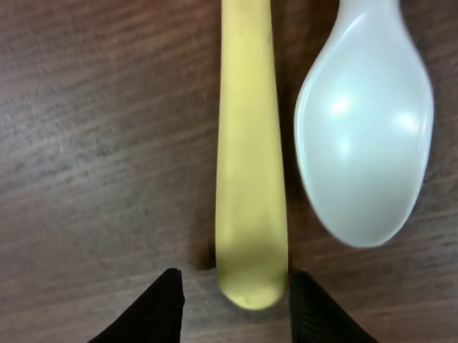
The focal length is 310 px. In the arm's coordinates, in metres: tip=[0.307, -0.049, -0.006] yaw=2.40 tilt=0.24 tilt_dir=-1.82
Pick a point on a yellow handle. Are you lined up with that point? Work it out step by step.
Yellow handle: at (250, 206)
Spot straight below the gripper: (235, 283)
Offset right in the image: about 0.005 m
Offset up in the image: about 0.025 m
Image right, in the arm's axes = (cos(yaw), sin(yaw)) = (cos(2.40), sin(2.40)) = (-0.737, 0.675)
Image up, in the arm's axes = (-sin(yaw), cos(yaw)) = (-0.675, -0.737)
Move = offset right * image right + offset up * image up = 0.005 * (-0.737, 0.675) + 0.025 * (-0.675, -0.737) = (-0.021, -0.015) m
New position = tip + move = (0.307, -0.049) + (-0.021, -0.015) = (0.286, -0.064) m
Distance to move = sqrt((-0.021)^2 + (-0.015)^2) = 0.026 m
Lined up (within 0.02 m)? 0.026 >= 0.02, so no
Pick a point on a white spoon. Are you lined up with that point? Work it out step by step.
White spoon: at (364, 106)
Spot straight below the gripper: (235, 283)
Offset right in the image: about 0.033 m
Offset up in the image: about 0.053 m
Image right, in the arm's axes = (cos(yaw), sin(yaw)) = (cos(2.40), sin(2.40)) = (-0.737, 0.675)
Image up, in the arm's axes = (-sin(yaw), cos(yaw)) = (-0.675, -0.737)
Move = offset right * image right + offset up * image up = 0.033 * (-0.737, 0.675) + 0.053 * (-0.675, -0.737) = (-0.060, -0.017) m
New position = tip + move = (0.307, -0.049) + (-0.060, -0.017) = (0.247, -0.066) m
Distance to move = sqrt((-0.060)^2 + (-0.017)^2) = 0.062 m
Lined up (within 0.02 m)? 0.062 >= 0.02, so no
